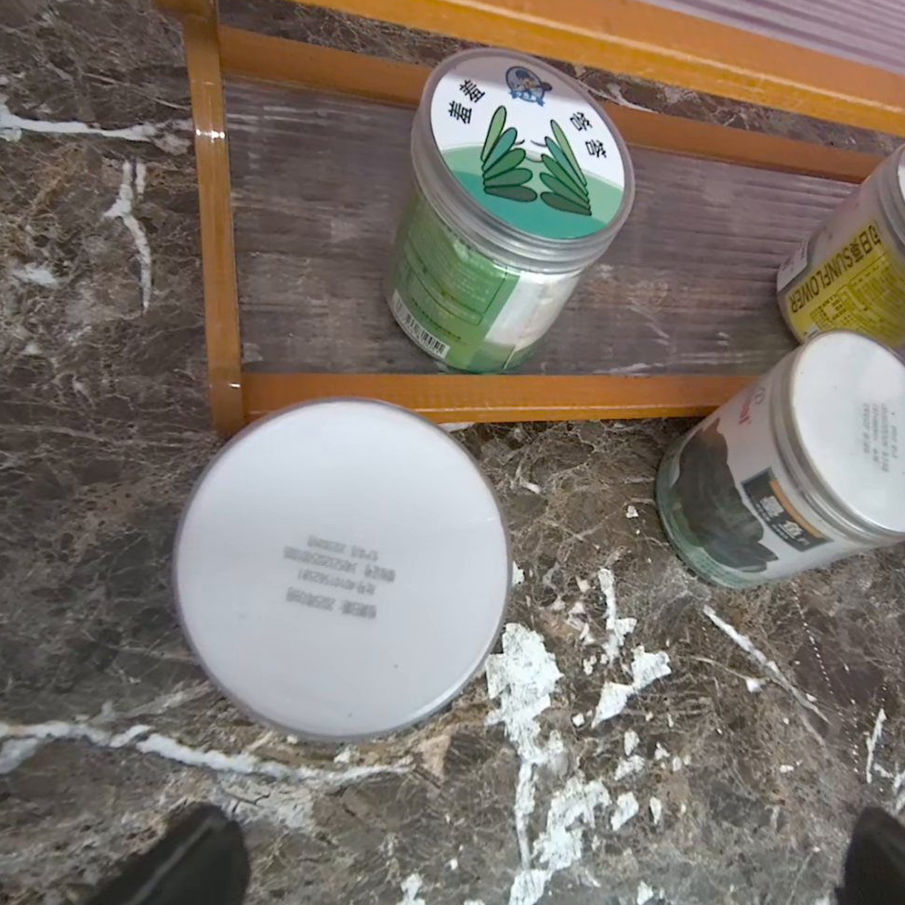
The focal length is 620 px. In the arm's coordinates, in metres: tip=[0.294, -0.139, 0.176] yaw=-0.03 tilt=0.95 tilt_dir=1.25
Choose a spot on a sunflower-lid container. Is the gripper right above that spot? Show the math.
Sunflower-lid container: at (884, 257)
Going straight down, the gripper lands at: (381, 808)
Error right in the picture ≈ 0.214 m
Error up in the picture ≈ 0.235 m
Picture right, in the arm's axes = (cos(yaw), sin(yaw)) = (cos(-0.03), sin(-0.03)) = (1.000, -0.030)
Picture up, in the arm's axes = (-sin(yaw), cos(yaw)) = (0.030, 1.000)
Move = error right × picture right + error up × picture up = 0.214 × (1.000, -0.030) + 0.235 × (0.030, 1.000) = (0.221, 0.229) m
Goal = tip + move = (0.294, -0.139) + (0.221, 0.229) = (0.515, 0.090) m
Length of the move = √(0.221² + 0.229²) = 0.318 m
Lined up (within 0.02 m)? 0.318 ≥ 0.02, so no
